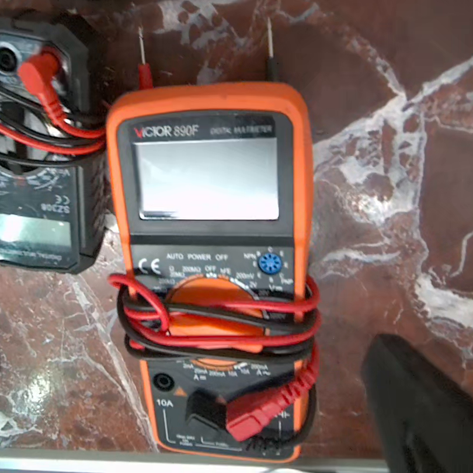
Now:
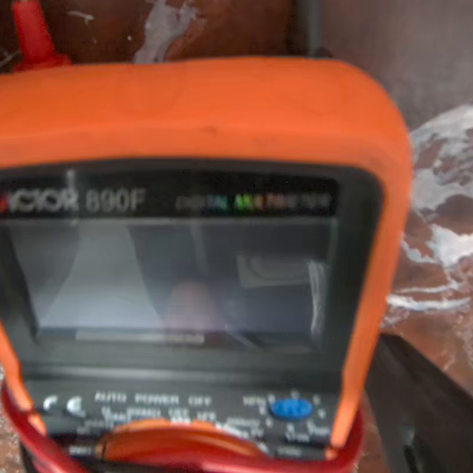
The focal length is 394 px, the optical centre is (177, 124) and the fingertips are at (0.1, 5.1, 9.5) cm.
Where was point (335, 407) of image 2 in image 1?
[293, 260]
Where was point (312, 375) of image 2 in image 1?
[279, 238]
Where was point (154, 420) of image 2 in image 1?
[197, 275]
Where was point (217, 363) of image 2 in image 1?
[230, 230]
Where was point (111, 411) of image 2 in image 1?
[174, 270]
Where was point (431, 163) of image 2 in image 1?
[353, 152]
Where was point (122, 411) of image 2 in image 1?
[180, 269]
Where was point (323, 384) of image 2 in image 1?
[285, 243]
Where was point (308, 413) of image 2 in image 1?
[279, 267]
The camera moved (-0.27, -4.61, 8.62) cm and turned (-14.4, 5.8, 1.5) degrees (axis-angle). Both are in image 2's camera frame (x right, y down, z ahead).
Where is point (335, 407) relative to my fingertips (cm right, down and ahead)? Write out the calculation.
In image 1: (293, 260)
Lens distortion: small
Without the rotation = (293, 260) rotated by (14.4, -5.8, -1.5) degrees = (248, 152)
Parallax in y = 152 - 407 = -255 px
Pixels from centre = 152 - 124 = 28 px
Depth = (focal length * move down - pixels from centre * move ahead) / parallax = (394 * (-4.61) - 28 * 8.62) / (-255) = (-1816.34 - 241.36) / (-255) = -2057.7 / (-255) = 8.1 cm
Right of the camera: about 3.3 cm
Down from the camera: about 5.4 cm
From the fingertips = (right, down, depth) - fingertips = (3.3, 5.4, 8.1) - (0.1, 5.1, 9.5) = (3.2, 0.3, -1.4) cm
Would the fingertips close on that exact spot? maybe
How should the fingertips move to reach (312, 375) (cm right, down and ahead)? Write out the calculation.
In image 1: (279, 238)
Lens distortion: small
Without the rotation = (279, 238) rotated by (14.4, -5.8, -1.5) degrees = (236, 133)
Parallax in y = 133 - 375 = -242 px
Pixels from centre = 133 - 124 = 9 px
Depth = (focal length * move down - pixels from centre * move ahead) / parallax = (394 * (-4.61) - 9 * 8.62) / (-242) = (-1816.34 - 77.58) / (-242) = -1893.92 / (-242) = 7.8 cm
Right of the camera: about 2.7 cm
Down from the camera: about 4.7 cm
From the fingertips = (right, down, depth) - fingertips = (2.7, 4.7, 7.8) - (0.1, 5.1, 9.5) = (2.6, -0.4, -1.7) cm
Would the fingertips close on that exact spot? maybe
